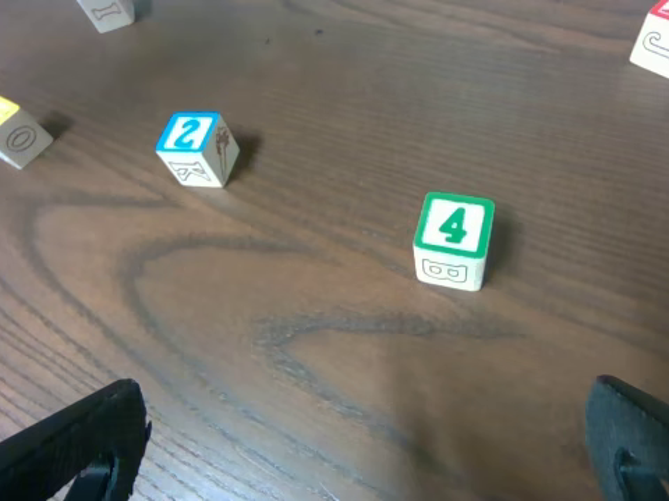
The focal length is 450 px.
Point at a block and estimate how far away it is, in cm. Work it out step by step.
Location: (453, 231)
Opposite edges: (443, 286), (460, 194)
Apparent span = √((460 − 443)² + (286 − 194)²) = 94 px
Actual span ≈ 4.2 cm
Depth = focal length × actual span ÷ apparent span = 450 × 4.2 ÷ 94 = 20.1 cm
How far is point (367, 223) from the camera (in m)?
0.232
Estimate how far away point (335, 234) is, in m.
0.231
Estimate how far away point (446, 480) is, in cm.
16.8
